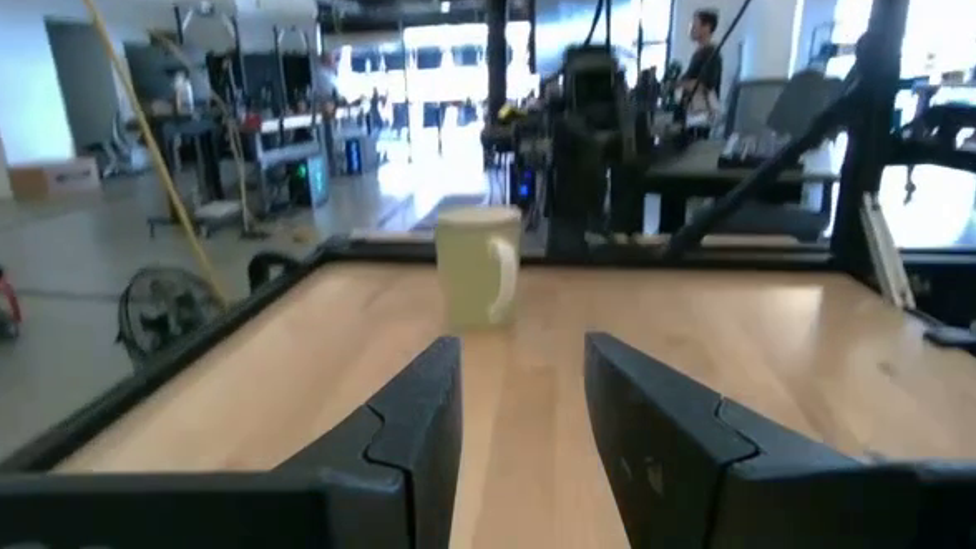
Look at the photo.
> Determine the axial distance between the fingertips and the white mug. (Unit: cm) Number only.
41.4
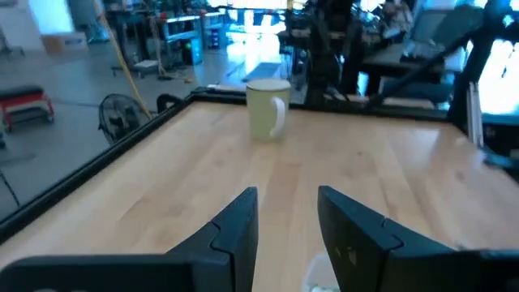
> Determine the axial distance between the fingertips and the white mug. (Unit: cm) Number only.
43.0
